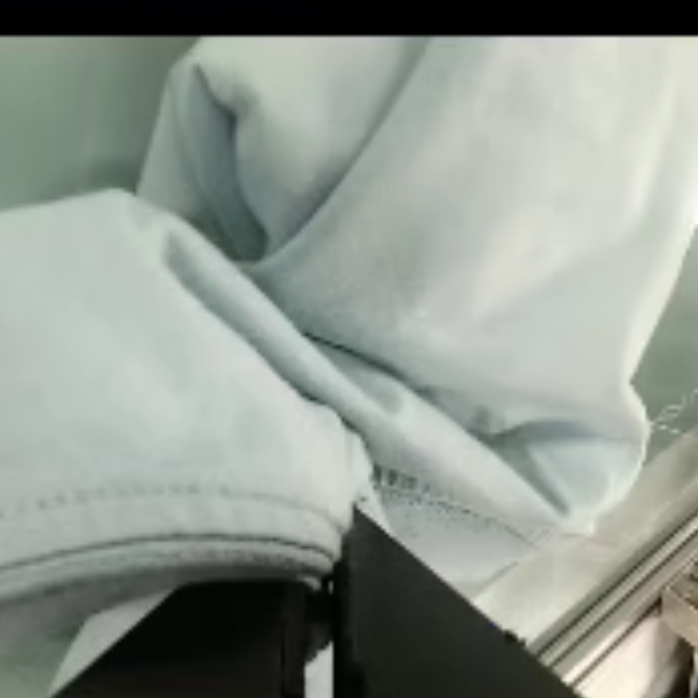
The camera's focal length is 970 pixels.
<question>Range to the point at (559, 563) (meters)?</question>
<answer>0.391</answer>
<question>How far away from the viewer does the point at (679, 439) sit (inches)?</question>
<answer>17.4</answer>
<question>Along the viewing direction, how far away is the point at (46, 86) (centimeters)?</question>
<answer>18.7</answer>
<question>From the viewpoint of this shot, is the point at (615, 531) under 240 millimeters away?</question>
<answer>no</answer>
